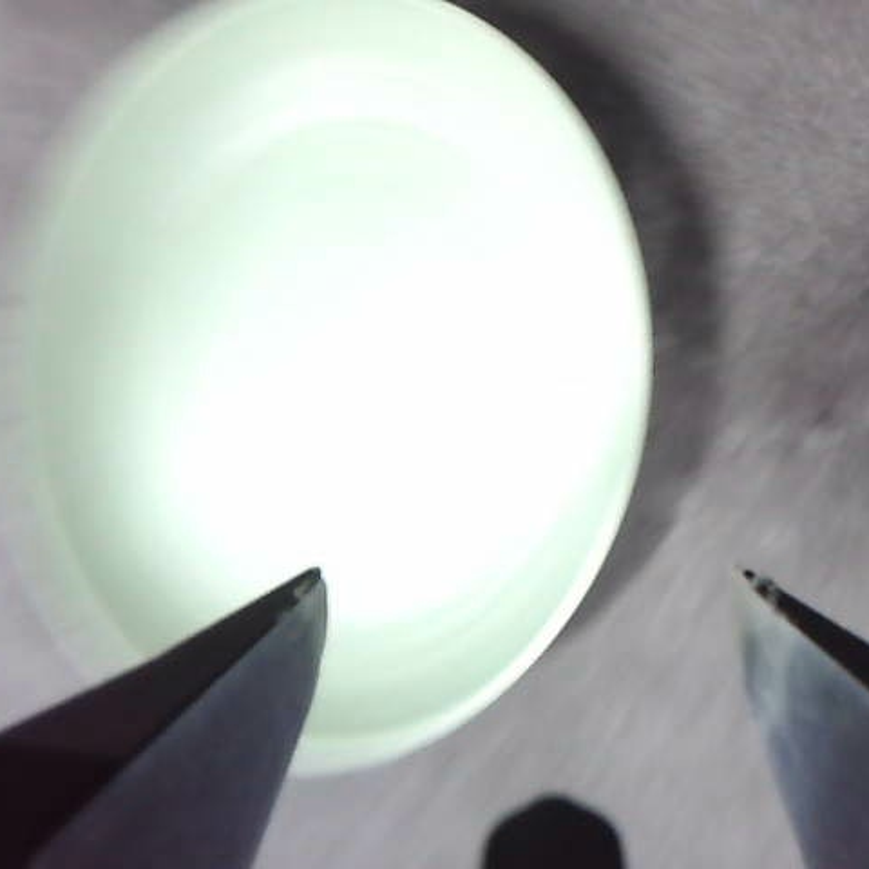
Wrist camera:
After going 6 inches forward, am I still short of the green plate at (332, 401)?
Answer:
no
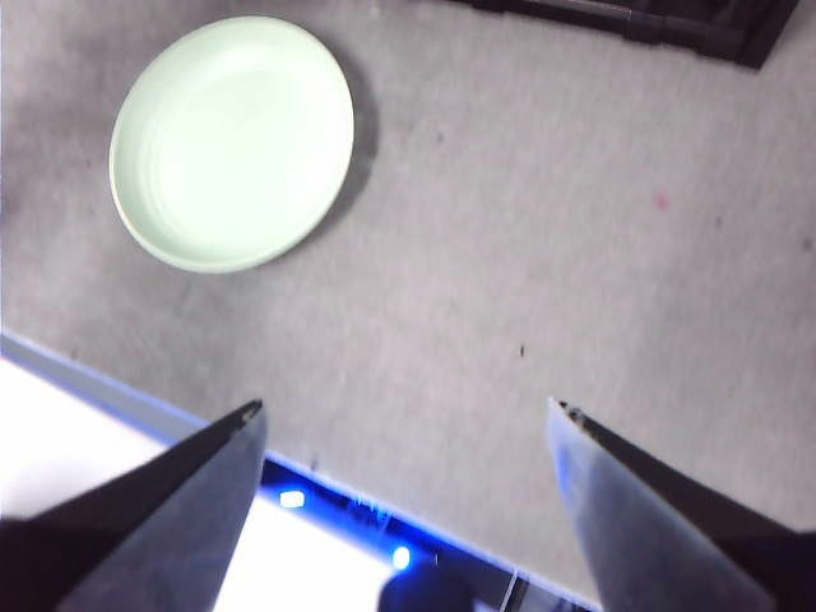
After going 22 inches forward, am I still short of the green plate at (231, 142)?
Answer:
no
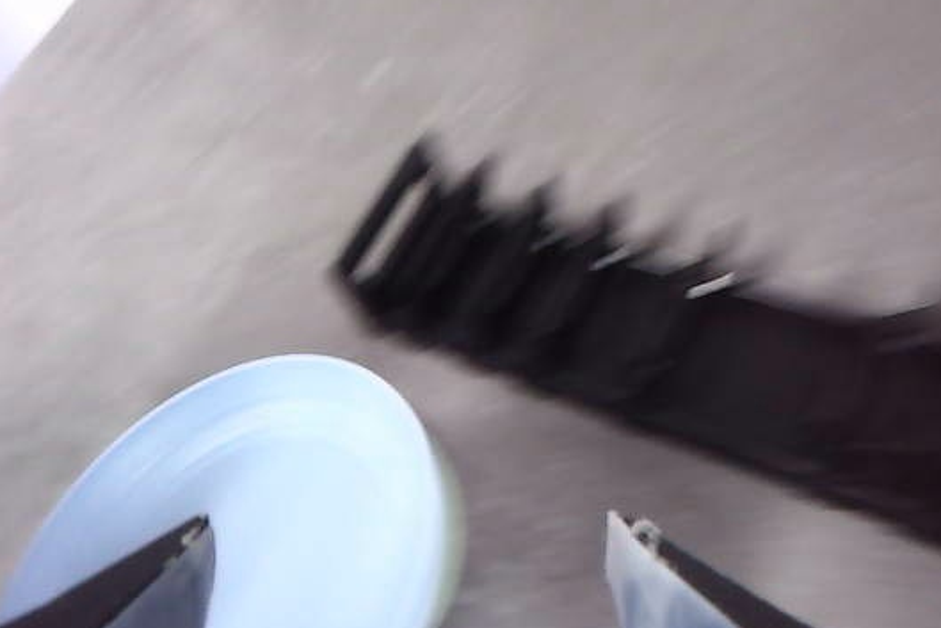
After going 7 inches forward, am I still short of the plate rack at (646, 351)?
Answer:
yes
